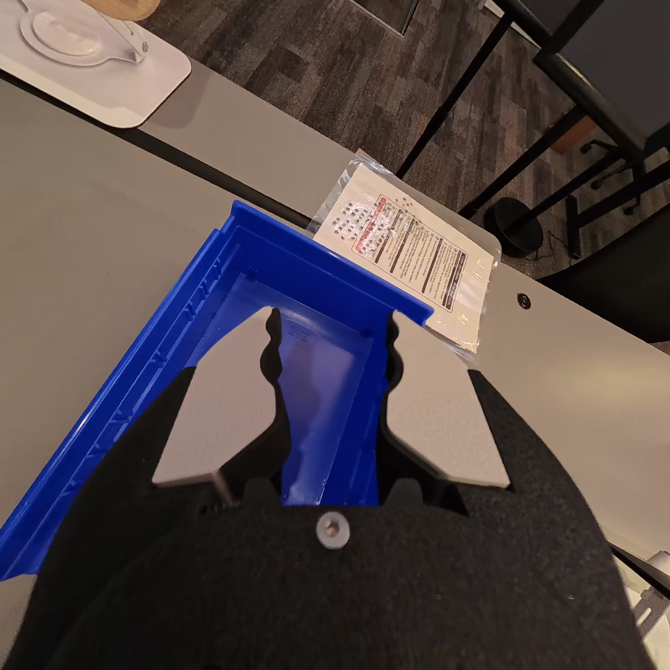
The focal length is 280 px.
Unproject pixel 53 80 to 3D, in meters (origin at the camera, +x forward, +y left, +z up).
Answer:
(0.316, 0.316, 0.286)

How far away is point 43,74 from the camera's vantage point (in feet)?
1.031

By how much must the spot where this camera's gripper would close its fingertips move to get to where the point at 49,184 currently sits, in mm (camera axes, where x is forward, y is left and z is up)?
(146, 294, 144)

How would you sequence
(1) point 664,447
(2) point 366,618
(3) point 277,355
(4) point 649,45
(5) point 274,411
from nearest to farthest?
(2) point 366,618
(5) point 274,411
(3) point 277,355
(4) point 649,45
(1) point 664,447

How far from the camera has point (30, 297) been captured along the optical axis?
25.9cm

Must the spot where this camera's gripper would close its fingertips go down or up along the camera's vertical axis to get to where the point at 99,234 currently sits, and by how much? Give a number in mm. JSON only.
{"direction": "up", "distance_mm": 95}

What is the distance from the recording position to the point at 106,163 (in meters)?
0.315

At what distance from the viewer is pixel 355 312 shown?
328mm

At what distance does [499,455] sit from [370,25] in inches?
108.51

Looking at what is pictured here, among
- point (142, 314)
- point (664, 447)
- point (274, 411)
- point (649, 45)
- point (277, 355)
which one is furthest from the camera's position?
point (664, 447)

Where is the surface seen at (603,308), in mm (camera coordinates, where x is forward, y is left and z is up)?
(779, -745, 74)

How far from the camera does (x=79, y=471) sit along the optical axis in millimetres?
182

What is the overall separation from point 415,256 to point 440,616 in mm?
441

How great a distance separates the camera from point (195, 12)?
1.384 meters

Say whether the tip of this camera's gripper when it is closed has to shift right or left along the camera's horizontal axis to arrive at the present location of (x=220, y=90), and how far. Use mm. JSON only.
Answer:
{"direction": "left", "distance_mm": 161}

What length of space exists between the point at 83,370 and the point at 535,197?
251.2 cm

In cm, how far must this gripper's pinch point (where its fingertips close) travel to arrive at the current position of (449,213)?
45.0

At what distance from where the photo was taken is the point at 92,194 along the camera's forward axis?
301mm

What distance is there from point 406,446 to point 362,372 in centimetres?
28.2

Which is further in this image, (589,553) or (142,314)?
(142,314)

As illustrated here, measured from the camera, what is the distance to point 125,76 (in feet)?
1.141

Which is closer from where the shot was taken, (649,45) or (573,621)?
(573,621)

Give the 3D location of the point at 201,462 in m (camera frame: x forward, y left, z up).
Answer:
(0.063, 0.030, -0.028)

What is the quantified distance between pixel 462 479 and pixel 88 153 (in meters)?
0.455

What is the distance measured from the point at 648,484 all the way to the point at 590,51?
72.6cm

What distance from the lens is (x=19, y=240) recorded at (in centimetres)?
26.8

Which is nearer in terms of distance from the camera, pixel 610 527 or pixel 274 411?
pixel 274 411
